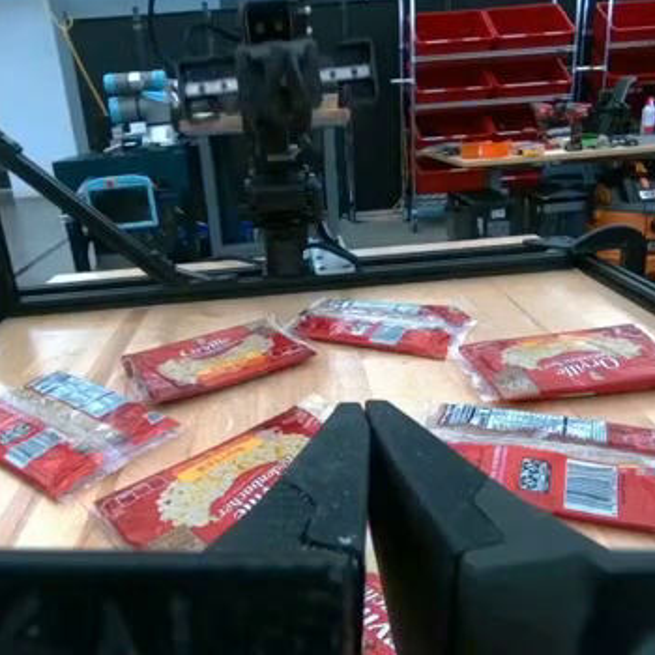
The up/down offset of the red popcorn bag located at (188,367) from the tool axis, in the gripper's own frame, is 6.5 in down.
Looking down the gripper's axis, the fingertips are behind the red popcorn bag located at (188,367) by 15.1 in.
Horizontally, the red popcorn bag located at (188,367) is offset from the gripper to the left.
